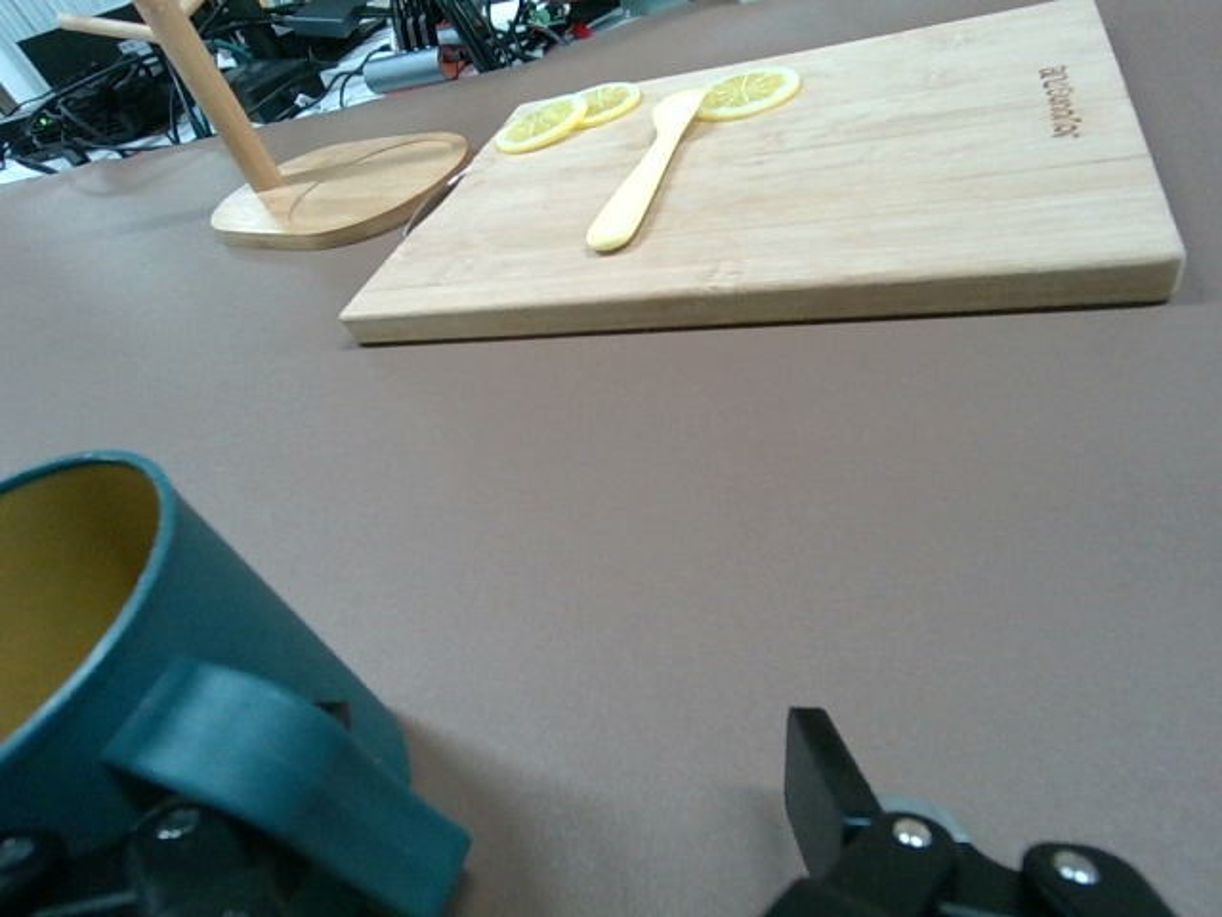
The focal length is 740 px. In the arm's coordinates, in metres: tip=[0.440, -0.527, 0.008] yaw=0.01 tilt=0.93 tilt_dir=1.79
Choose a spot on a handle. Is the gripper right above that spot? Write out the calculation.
Handle: pixel (287, 774)
Going straight down, the gripper lands at: (591, 776)
Offset right in the image ≈ -0.024 m
Offset up in the image ≈ -0.029 m
Image right, in the arm's axes = (cos(yaw), sin(yaw)) = (cos(0.01), sin(0.01)) = (1.000, 0.010)
Image up, in the arm's axes = (-sin(yaw), cos(yaw)) = (-0.010, 1.000)
Move = offset right × image right + offset up × image up = -0.024 × (1.000, 0.010) + (-0.029) × (-0.010, 1.000) = (-0.024, -0.029) m
Goal = tip + move = (0.440, -0.527) + (-0.024, -0.029) = (0.416, -0.556) m
Distance to move = √((-0.024)² + (-0.029)²) = 0.038 m
Lined up (within 0.02 m)? 0.038 ≥ 0.02, so no
